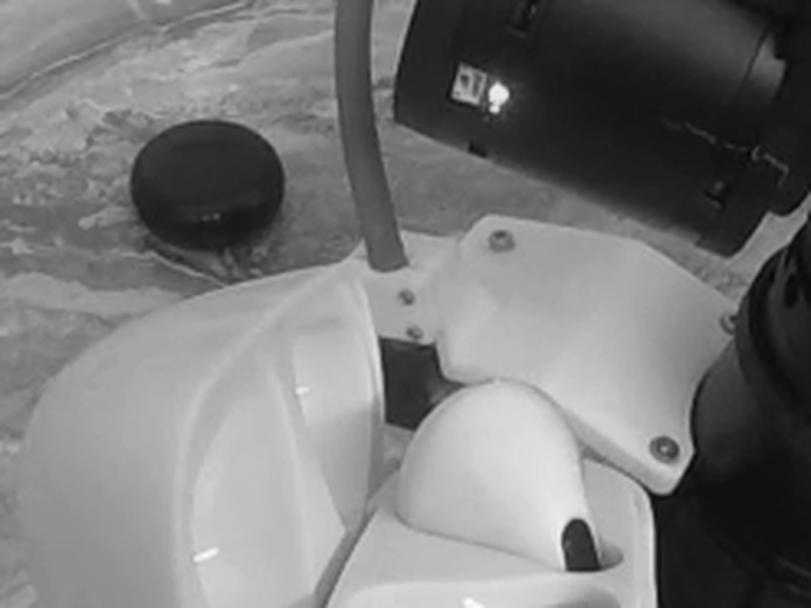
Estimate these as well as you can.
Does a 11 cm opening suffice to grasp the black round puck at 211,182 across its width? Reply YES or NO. YES.
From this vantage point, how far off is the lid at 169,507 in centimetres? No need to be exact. Approximately 7 cm.
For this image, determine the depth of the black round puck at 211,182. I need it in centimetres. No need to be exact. I'd say 41 cm.
